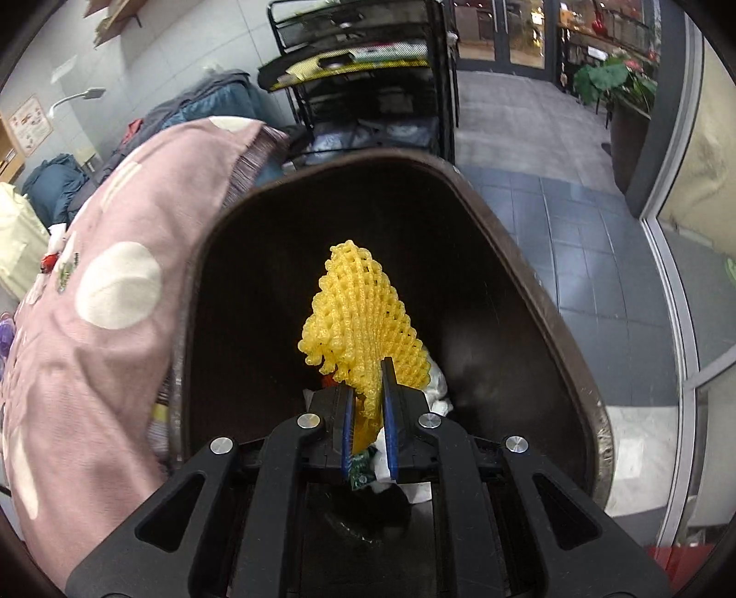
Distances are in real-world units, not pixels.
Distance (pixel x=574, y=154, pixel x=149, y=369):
227.4 centimeters.
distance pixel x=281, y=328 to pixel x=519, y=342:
24.0 centimeters.
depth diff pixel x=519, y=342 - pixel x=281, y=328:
-15.8 centimeters.
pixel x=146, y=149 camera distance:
23.7 centimeters.
